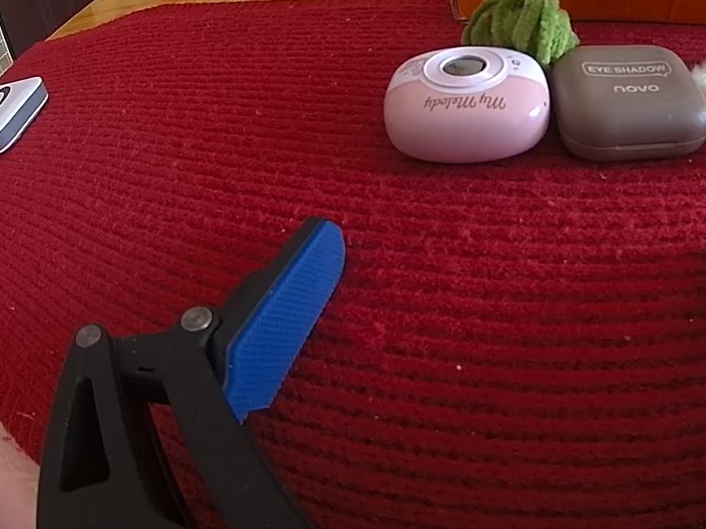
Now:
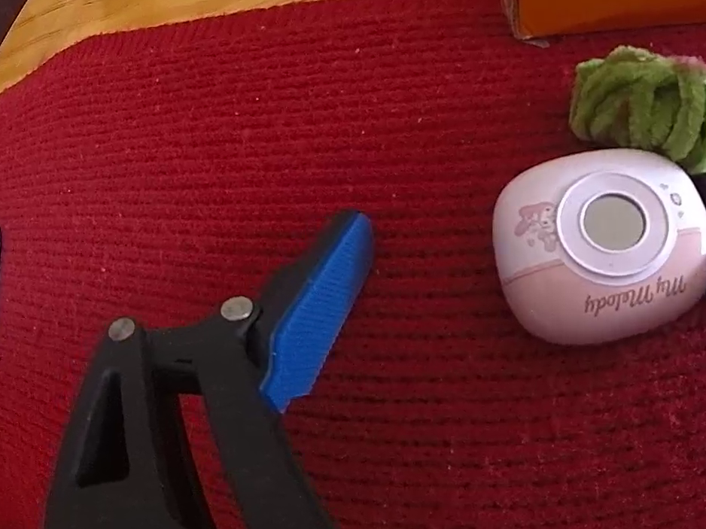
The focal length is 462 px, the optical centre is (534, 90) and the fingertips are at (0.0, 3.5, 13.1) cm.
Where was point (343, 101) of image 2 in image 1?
[327, 41]
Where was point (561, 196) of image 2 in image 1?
[433, 56]
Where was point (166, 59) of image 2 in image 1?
[218, 17]
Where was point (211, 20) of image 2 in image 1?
[257, 2]
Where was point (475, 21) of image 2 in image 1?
[432, 11]
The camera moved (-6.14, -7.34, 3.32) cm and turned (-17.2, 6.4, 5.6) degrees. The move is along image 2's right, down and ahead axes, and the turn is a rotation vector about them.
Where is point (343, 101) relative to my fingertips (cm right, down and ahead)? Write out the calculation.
In image 1: (327, 41)
Lens distortion: large, but it has little effect on this depth
Corrected for the turn = (327, 41) rotated by (17.2, -6.4, -5.6) degrees = (230, -89)
Disparity in y = -89 - 101 = -190 px
Pixels from centre = -89 - 90 = -179 px
Depth = (focal length × move down - pixels from centre × move ahead) / disparity = (462 × (-7.34) - (-179) × 3.32) / (-190) = (-3391.08 - (-594.28)) / (-190) = -2796.8 / (-190) = 14.7 cm
Right of the camera ≈ -6.5 cm
Down from the camera ≈ 0.4 cm
Offset = (right, down, depth) - fingertips = (-6.5, 0.4, 14.7) - (0.0, 3.5, 13.1) = (-6.5, -3.1, 1.6) cm
Between the fingers? no
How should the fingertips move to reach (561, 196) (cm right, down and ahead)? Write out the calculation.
In image 1: (433, 56)
Lens distortion: small
Corrected for the turn = (433, 56) rotated by (17.2, -6.4, -5.6) degrees = (358, -81)
Disparity in y = -81 - 196 = -277 px
Pixels from centre = -81 - 90 = -171 px
Depth = (focal length × move down - pixels from centre × move ahead) / disparity = (462 × (-7.34) - (-171) × 3.32) / (-277) = (-3391.08 - (-567.72)) / (-277) = -2823.36 / (-277) = 10.2 cm
Right of the camera = (x - centre x) × depth / focal length = (561 - 534) × 10.2 / 462 = 0.6 cm
Down from the camera = (y - centre y) × depth / focal length = (196 - 90) × 10.2 / 462 = 2.3 cm
Offset = (right, down, depth) - fingertips = (0.6, 2.3, 10.2) - (0.0, 3.5, 13.1) = (0.6, -1.2, -2.9) cm
Between the fingers? no
